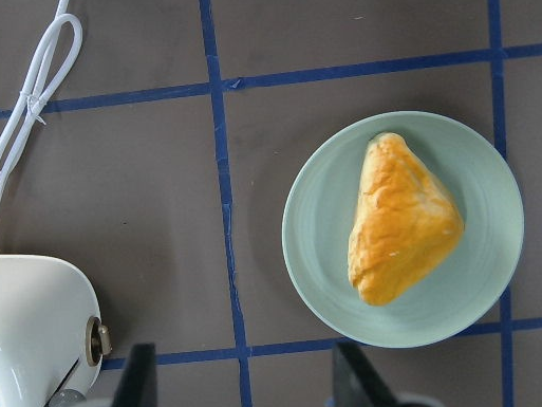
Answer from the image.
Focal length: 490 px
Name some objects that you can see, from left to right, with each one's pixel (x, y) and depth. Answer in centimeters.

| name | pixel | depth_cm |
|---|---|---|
| light green plate | [320, 203] | 42.2 |
| yellow bread slice | [407, 222] | 37.9 |

